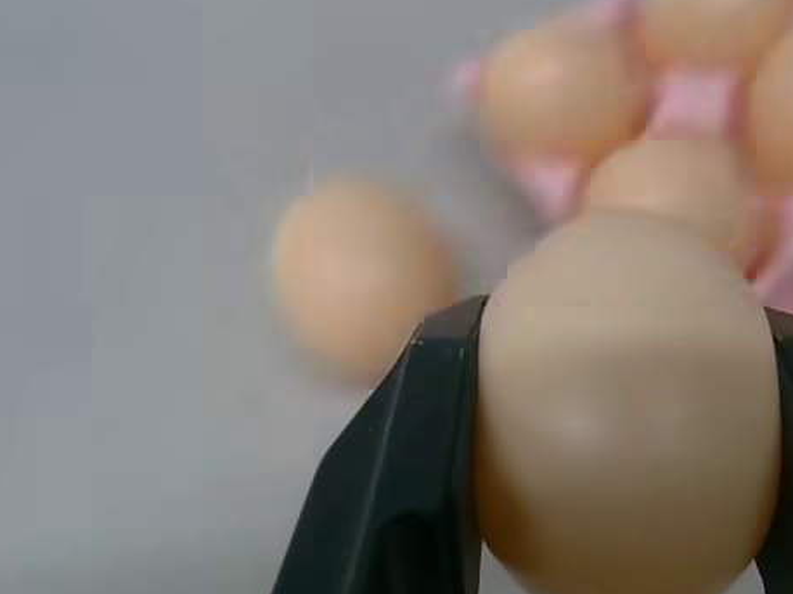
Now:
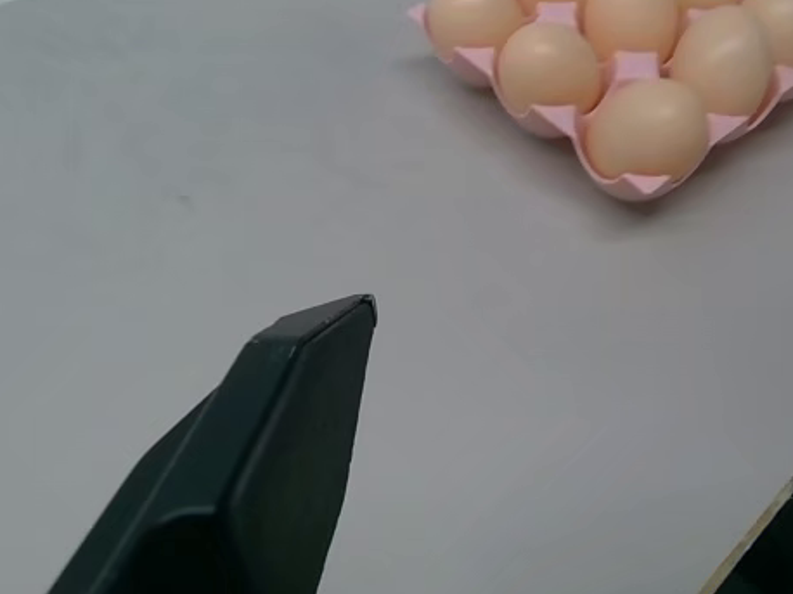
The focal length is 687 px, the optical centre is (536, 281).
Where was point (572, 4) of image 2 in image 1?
[725, 79]
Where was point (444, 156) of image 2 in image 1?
hidden
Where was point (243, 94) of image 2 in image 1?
[208, 186]
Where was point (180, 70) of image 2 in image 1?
[134, 137]
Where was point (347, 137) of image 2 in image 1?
hidden
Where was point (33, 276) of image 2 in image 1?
out of view
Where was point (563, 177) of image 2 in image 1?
hidden
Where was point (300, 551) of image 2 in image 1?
on the gripper
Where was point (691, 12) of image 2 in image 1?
out of view
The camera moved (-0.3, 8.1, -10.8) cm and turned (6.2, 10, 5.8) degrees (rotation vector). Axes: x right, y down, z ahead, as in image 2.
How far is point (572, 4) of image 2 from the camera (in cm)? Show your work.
Same point in image 1: (725, 79)
Lens distortion: small
Corrected for the turn = (725, 79) rotated by (-6.2, -10, -5.8) degrees = (581, 151)
Parallax in y = 151 − 4 = 147 px
Pixels from centre = 151 − 281 = -130 px
Depth = (focal length × move down − pixels from centre × move ahead) ÷ parallax = (687 × 8.1 − (-130) × (-10.8)) ÷ 147 = (5564.7 − 1404) ÷ 147 = 4160.7 ÷ 147 = 28.3 cm
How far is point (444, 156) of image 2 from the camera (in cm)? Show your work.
Same point in image 1: hidden, so can't triangulate
Depth ≈ 26.7 cm
